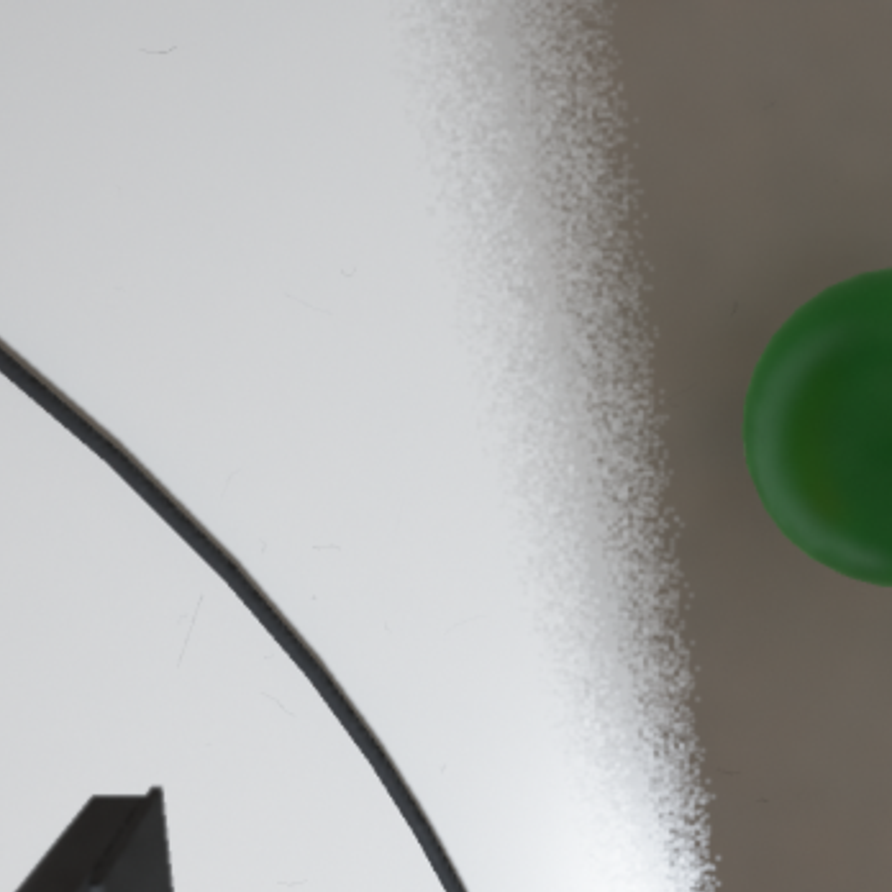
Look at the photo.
> Where do I need to move, side to side and up and down, to be pointing at the spot at (262,321) (m)? Leave out the unit. Use signs: + is right and down.
[-0.063, -0.025]
> Determine the axial distance between the fingertips and the spot at (262,321). (Unit: m) Leave out the unit.
0.147
> Can you confirm the jaws are lined up with the spot at (867,662) to within 0.037 meters?
No.
> Camera-to-spot at (867,662) range (m)? Leave out the unit.
0.258
